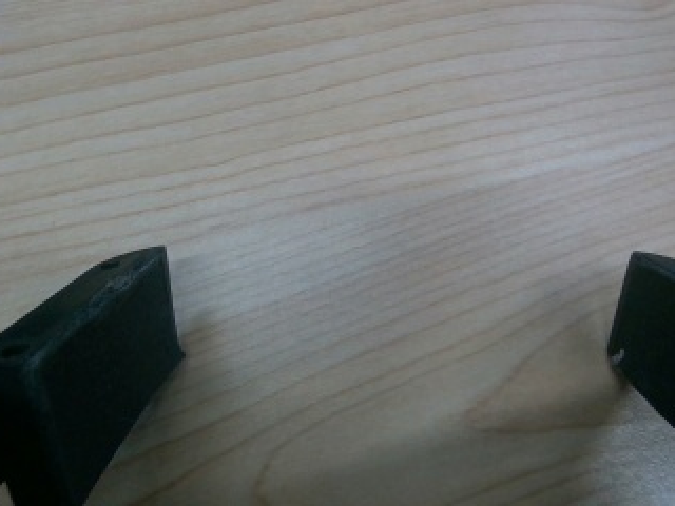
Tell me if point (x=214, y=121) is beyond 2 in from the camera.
yes
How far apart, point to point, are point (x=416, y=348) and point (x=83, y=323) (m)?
Around 0.062 m, point to point.
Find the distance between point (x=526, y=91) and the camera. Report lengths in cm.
Roughly 12.6 cm.
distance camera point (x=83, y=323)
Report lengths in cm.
Point (x=83, y=323) sits about 6.4 cm away.
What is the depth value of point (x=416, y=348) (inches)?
Estimated at 3.8 in.
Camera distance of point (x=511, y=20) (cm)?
13.7 cm.
